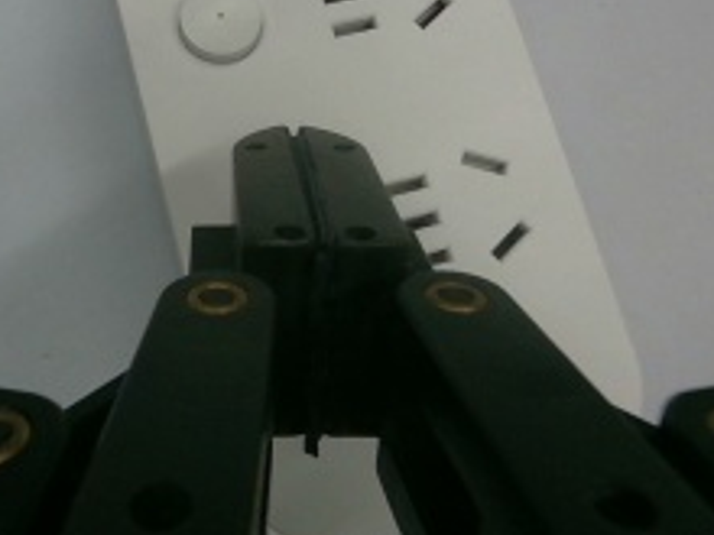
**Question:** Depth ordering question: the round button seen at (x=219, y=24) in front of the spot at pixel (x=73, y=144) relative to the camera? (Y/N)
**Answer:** Y

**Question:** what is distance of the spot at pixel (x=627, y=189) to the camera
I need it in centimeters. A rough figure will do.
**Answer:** 17

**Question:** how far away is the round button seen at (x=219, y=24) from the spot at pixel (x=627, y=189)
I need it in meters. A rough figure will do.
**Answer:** 0.10

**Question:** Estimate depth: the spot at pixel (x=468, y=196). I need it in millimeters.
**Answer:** 125

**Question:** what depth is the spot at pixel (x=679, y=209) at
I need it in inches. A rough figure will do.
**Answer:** 7

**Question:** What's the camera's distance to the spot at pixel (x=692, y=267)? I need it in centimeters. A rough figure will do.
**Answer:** 17

